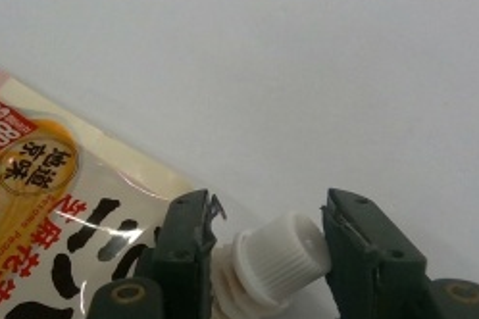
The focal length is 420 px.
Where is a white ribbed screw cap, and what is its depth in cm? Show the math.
Location: (281, 260)
Opposite edges: (241, 279), (324, 238)
Span in pixels = sqrt((324 - 241)**2 + (279 - 238)**2) = 93 px
True span ~ 2.1 cm
Depth = focal length * true span / span in pixels = 420 * 2.1 / 93 = 9.5 cm
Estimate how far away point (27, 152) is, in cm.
13.3
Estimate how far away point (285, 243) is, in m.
0.091
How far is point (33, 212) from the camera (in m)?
0.121
